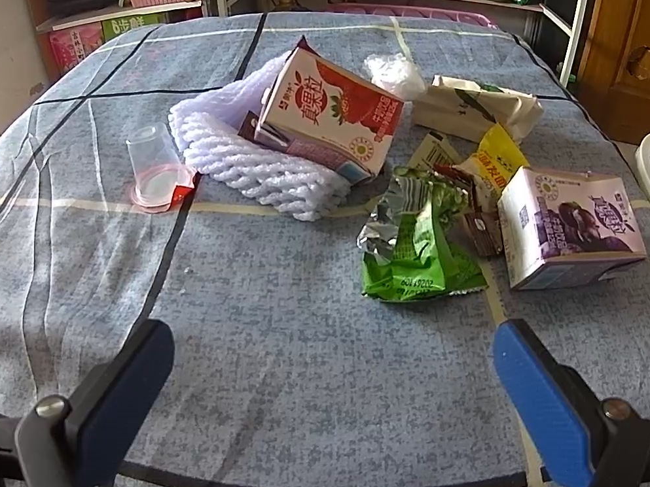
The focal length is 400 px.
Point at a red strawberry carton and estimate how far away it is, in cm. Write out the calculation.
Location: (324, 114)
Edge pixels: (273, 85), (387, 152)
Size in pixels = √((387 - 273)² + (152 - 85)²) = 132 px
True size ≈ 7.3 cm
Distance from the camera = focal length · true size / size in pixels = 400 · 7.3 / 132 = 22.1 cm
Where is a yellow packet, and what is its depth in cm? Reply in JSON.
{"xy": [499, 158], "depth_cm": 22.1}
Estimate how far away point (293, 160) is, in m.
0.21
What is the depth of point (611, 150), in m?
0.27
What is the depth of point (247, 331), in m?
0.17
